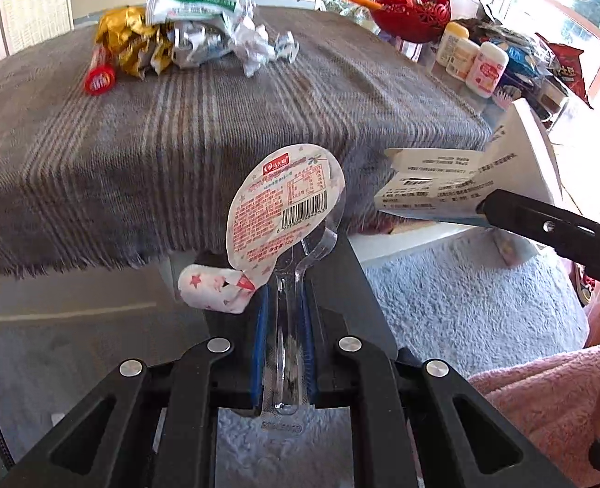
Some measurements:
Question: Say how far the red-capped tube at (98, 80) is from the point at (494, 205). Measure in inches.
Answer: Around 13.4 inches.

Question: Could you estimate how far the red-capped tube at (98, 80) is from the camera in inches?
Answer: The camera is 7.8 inches from the red-capped tube at (98, 80).

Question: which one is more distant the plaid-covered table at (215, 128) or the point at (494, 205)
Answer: My answer is the plaid-covered table at (215, 128).

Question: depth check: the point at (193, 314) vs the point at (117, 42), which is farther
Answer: The farther one is the point at (193, 314).

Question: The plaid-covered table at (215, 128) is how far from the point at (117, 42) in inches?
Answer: Best guess: 5.9 inches.

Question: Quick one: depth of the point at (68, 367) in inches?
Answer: Approximately 14.6 inches.

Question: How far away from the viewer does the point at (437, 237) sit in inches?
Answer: Looks like 25.7 inches.

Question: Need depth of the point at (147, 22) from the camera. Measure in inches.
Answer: I'd say 7.0 inches.

